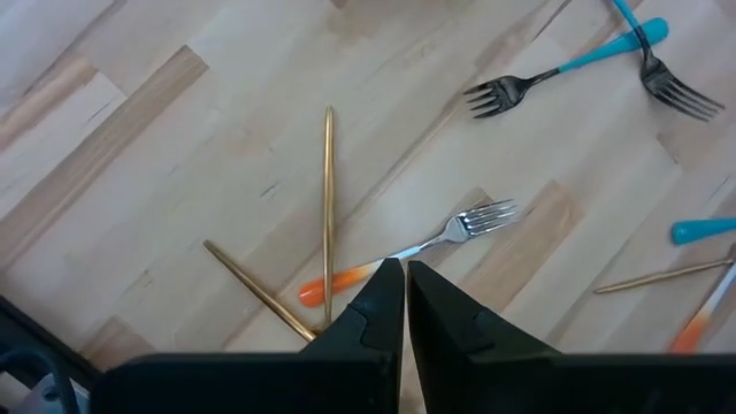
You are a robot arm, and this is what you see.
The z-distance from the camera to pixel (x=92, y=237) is 249mm.
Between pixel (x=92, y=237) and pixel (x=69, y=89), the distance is 100mm.
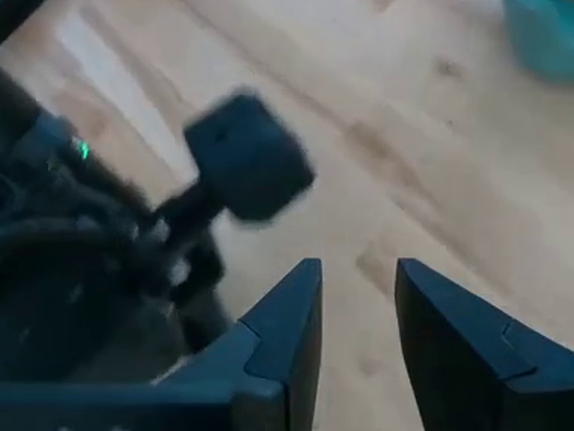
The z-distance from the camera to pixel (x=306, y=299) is 84mm.
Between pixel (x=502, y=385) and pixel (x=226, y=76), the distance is 336mm.
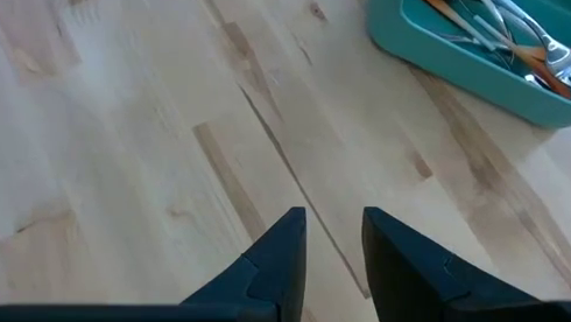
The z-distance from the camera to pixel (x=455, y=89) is 285mm.
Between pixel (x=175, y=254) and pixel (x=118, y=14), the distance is 182mm.
